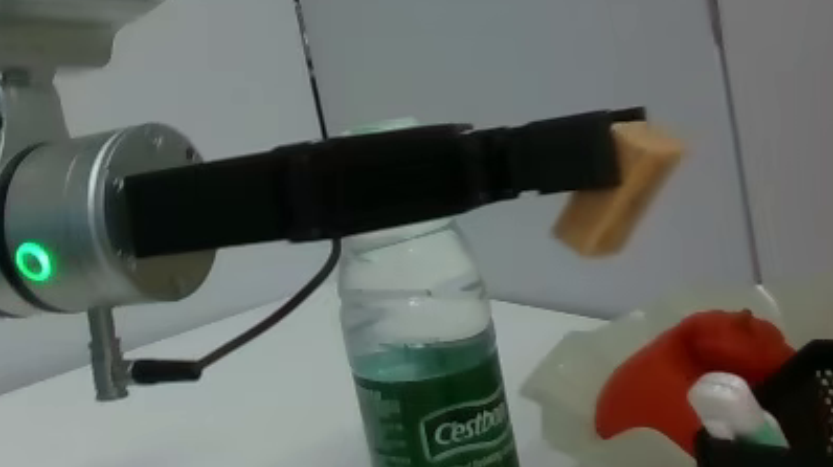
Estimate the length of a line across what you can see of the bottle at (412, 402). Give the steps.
True span ≈ 5.6 cm
Edge pixels: (363, 412), (502, 386)
Span in pixels = √((502 - 363)² + (412 - 386)²) = 141 px
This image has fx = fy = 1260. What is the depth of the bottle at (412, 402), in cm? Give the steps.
Distance from the camera = focal length · true span / span in pixels = 1260 · 5.6 / 141 = 50.0 cm
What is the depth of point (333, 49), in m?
0.984
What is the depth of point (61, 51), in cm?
45.7
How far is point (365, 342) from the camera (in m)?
0.499
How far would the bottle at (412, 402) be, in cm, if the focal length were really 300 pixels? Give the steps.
Distance from the camera = focal length · true span / span in pixels = 300 · 5.6 / 141 = 11.9 cm
